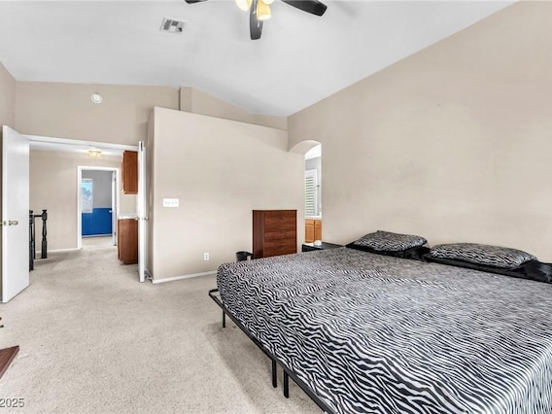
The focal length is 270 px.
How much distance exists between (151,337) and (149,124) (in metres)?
3.25

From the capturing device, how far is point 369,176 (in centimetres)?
348

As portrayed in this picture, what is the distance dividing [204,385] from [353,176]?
2974 mm

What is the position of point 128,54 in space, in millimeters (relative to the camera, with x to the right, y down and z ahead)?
(-1895, -1959, 3479)

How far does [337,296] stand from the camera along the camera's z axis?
154 centimetres

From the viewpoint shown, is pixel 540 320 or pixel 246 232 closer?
pixel 540 320

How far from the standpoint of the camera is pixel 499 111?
234 cm

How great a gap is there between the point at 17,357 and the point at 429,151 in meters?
4.01

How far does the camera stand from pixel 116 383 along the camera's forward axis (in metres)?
1.70

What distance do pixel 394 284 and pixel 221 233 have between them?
3102 mm

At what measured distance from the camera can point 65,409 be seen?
1488 millimetres

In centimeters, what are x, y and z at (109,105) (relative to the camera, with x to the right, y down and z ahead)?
(-259, -158, 421)

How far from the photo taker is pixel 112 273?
439cm

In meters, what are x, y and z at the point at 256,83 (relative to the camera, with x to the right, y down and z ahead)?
(-0.30, -1.89, 4.09)

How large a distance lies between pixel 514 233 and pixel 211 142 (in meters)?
3.86

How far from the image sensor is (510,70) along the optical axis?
89.6 inches

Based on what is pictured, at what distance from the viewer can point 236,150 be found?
4486 millimetres

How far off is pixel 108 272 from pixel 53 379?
3.01m

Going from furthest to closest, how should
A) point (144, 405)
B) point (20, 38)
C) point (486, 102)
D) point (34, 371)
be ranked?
point (20, 38)
point (486, 102)
point (34, 371)
point (144, 405)

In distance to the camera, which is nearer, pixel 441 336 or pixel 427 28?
pixel 441 336

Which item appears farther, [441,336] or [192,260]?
[192,260]

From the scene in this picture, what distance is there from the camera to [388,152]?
128 inches

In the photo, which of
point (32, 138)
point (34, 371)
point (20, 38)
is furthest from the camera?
point (32, 138)
